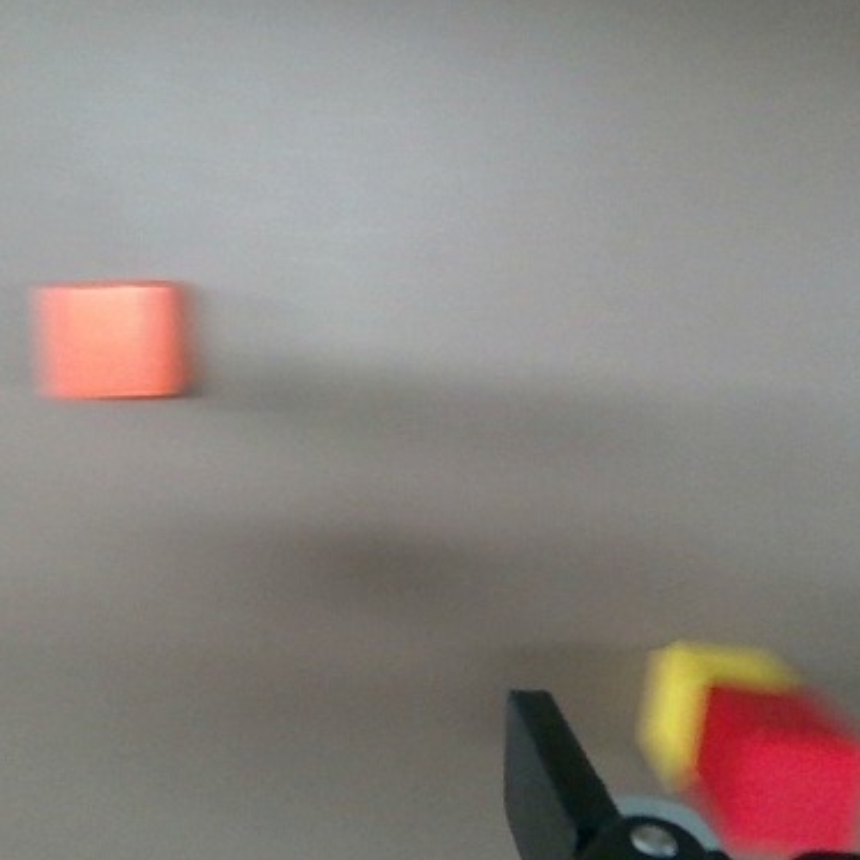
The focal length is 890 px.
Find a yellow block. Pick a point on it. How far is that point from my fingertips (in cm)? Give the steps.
Where the fingertips would meet: pixel (245, 710), depth ≈ 16.4 cm
Yellow block: pixel (686, 667), depth ≈ 42.2 cm
Forward = object depth - fingertip depth = 42.2 - 16.4 = 25.8 cm
Right of the fingertips ≈ 19.3 cm
Down from the fingertips ≈ 7.8 cm
Distance = √(forward² + right² + down²) = √(25.8² + 19.3² + 7.8²) = 33.2 cm
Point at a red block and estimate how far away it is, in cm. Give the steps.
Location: (787, 771)
Edge pixels: (779, 856), (791, 691)
Size in pixels = √((791 - 779)² + (856 - 691)²) = 165 px
True size ≈ 6.7 cm
Distance from the camera = focal length × true size / size in pixels = 890 × 6.7 / 165 = 36.1 cm
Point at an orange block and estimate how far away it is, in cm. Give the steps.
Location: (106, 339)
Edge pixels: (109, 281), (113, 396)
Size in pixels = √((113 - 109)² + (396 - 281)²) = 115 px
True size ≈ 5.0 cm
Distance from the camera = focal length × true size / size in pixels = 890 × 5.0 / 115 = 38.7 cm
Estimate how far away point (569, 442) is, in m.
0.432
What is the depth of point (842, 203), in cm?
41.0
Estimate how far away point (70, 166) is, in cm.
42.8
